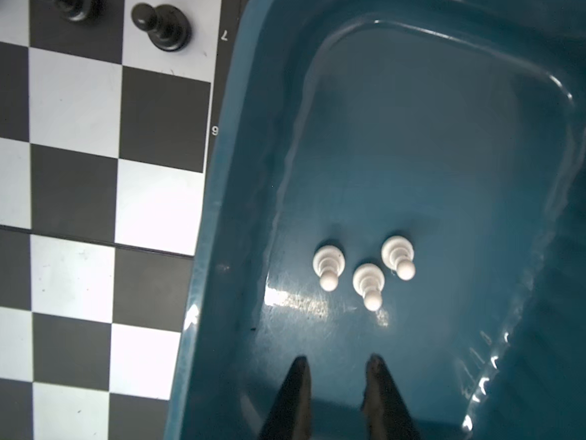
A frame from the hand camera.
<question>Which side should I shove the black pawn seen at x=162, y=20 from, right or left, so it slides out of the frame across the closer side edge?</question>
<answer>right</answer>
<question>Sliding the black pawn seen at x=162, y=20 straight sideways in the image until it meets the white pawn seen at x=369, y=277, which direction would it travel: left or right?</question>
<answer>right</answer>
